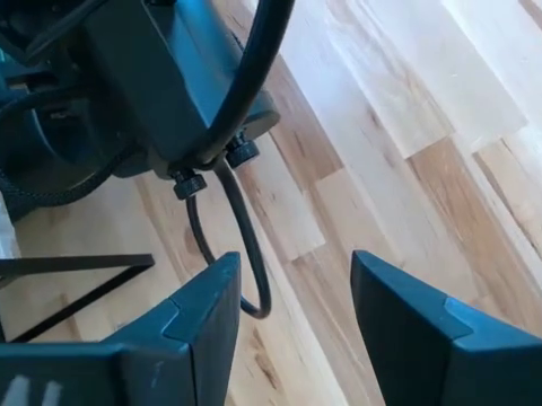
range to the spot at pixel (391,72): 0.311 m
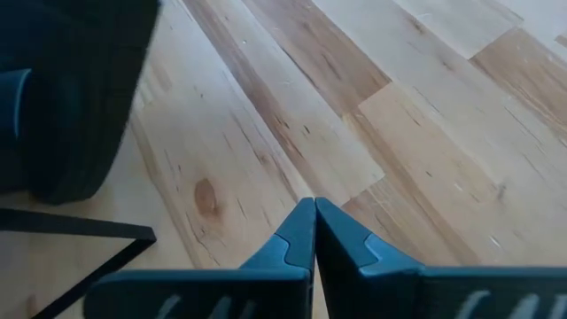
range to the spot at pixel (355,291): 0.060 m
